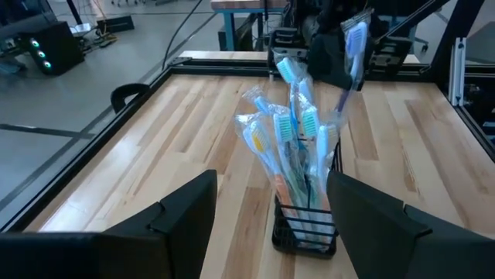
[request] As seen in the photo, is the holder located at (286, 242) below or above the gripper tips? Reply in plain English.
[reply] The holder located at (286, 242) appears below the gripper tips in the photo.
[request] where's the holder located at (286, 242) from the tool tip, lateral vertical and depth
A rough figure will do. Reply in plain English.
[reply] Estimate: 1 in to the right, 7 in down and 6 in forward.
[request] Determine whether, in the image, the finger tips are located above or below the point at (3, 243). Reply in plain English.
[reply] In the image, the finger tips are above the point at (3, 243).
